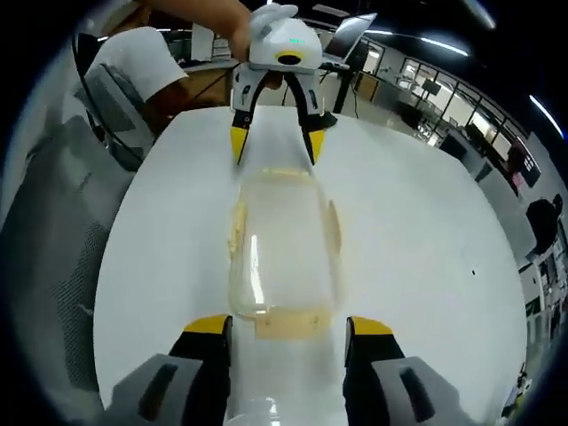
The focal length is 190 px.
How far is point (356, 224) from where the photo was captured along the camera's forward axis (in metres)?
0.23

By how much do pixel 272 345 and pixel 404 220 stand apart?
9.86 inches

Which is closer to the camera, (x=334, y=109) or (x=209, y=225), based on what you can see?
(x=209, y=225)

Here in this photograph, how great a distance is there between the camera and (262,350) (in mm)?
135

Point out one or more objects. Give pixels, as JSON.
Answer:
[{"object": "clear plastic food container", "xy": [283, 244]}, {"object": "seated person", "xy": [134, 74]}, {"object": "laptop", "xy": [351, 35]}]

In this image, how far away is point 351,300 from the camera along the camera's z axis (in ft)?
0.56

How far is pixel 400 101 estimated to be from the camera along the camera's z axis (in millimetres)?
3152

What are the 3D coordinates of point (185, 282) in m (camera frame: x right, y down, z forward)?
(-0.096, 0.054, 0.157)

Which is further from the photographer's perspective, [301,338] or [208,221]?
[208,221]

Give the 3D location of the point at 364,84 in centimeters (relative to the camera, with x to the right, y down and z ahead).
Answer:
(190.1, -340.8, 321.1)

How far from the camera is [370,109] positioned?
2977 mm

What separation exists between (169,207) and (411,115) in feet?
16.50

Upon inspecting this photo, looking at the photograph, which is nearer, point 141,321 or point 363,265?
point 141,321

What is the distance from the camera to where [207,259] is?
0.572 ft

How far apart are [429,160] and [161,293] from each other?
68.6cm

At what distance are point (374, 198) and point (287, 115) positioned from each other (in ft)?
0.94

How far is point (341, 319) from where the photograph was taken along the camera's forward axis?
15.8 centimetres

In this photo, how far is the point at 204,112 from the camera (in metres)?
0.37
